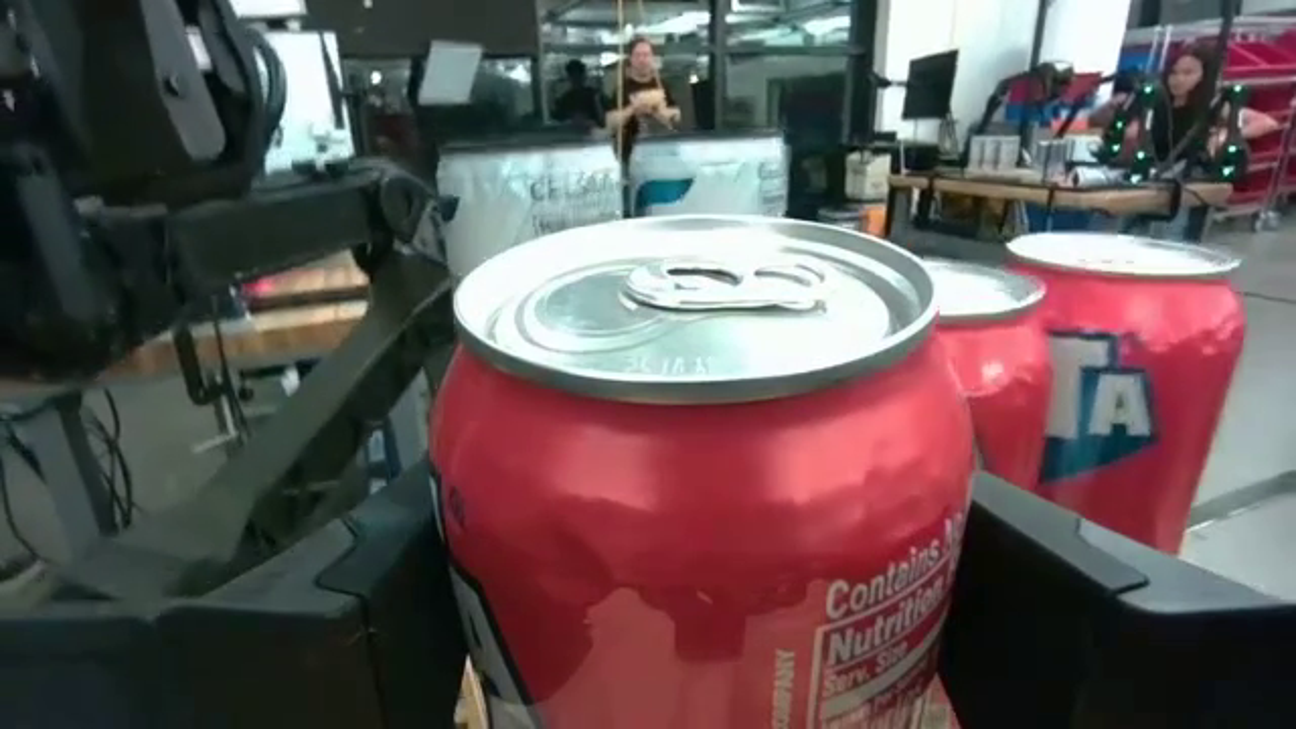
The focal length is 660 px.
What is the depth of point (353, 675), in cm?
6.0
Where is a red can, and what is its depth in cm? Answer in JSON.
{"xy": [703, 428], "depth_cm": 5.6}
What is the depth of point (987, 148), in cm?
314.6
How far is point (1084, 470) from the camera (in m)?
0.177
